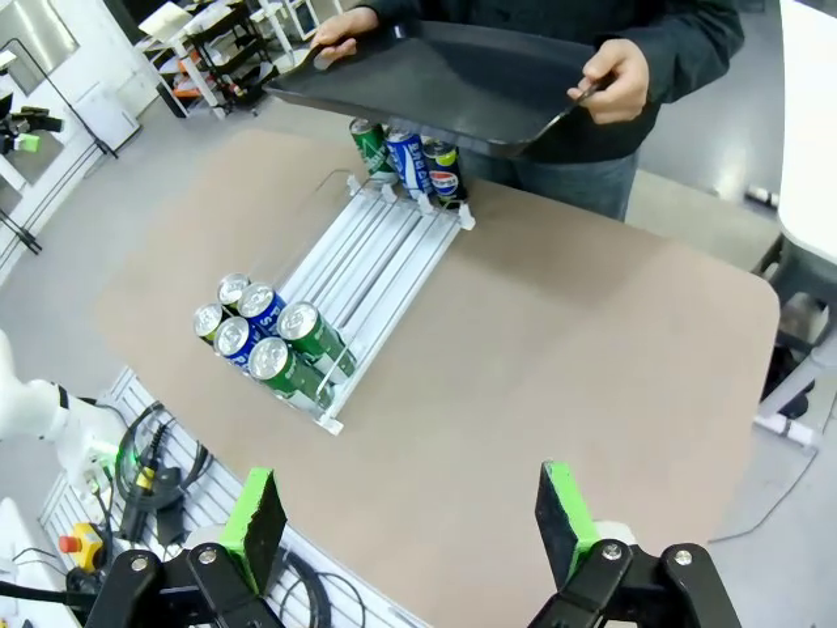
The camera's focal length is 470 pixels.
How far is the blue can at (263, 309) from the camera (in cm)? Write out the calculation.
Real size ≈ 4.3 cm
Edges: (254, 322), (275, 293)
Size in pixels = √((275 - 254)² + (322 - 293)²) = 36 px
Distance from the camera = focal length · real size / size in pixels = 470 · 4.3 / 36 = 56.1 cm
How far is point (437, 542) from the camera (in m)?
0.506
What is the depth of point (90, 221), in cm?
283.8
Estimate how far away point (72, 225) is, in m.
2.931
